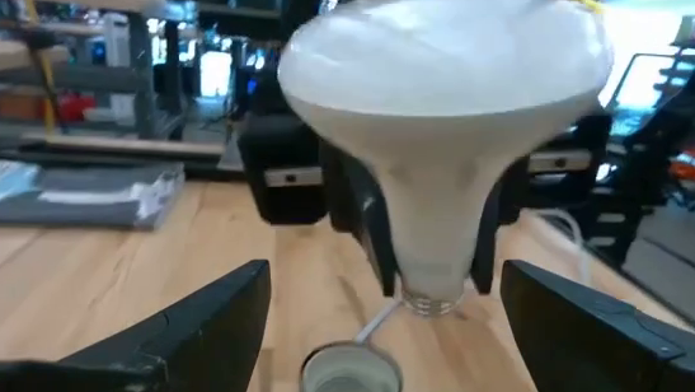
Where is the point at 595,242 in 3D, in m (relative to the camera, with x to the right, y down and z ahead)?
(0.407, 0.076, 0.663)

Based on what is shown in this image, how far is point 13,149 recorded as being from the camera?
536 mm

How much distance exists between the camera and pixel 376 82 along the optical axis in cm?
10.0

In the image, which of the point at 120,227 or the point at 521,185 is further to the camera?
the point at 120,227

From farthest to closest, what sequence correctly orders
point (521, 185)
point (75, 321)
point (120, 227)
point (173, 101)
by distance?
point (173, 101) → point (120, 227) → point (75, 321) → point (521, 185)

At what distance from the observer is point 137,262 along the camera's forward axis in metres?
0.357

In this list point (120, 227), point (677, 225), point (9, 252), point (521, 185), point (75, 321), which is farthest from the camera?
point (677, 225)

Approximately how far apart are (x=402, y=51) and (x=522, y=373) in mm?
263

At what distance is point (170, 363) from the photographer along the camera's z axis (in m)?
0.060

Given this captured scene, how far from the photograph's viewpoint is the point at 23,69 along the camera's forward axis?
2.474ft

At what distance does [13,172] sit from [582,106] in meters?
0.597

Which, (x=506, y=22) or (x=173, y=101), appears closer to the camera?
(x=506, y=22)

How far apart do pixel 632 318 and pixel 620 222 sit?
71.7 centimetres

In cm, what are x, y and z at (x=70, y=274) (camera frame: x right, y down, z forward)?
(-22.3, 6.3, 33.1)

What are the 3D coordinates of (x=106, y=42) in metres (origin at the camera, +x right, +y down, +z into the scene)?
(-1.958, -1.242, 3.378)

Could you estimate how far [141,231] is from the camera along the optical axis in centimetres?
41.1

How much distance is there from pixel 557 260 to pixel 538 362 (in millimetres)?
412

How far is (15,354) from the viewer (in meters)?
0.250

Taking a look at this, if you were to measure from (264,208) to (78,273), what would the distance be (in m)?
0.209

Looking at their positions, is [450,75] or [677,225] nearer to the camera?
[450,75]

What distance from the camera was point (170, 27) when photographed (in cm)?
236.4

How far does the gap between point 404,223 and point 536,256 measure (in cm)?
38.0

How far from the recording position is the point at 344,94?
0.334ft
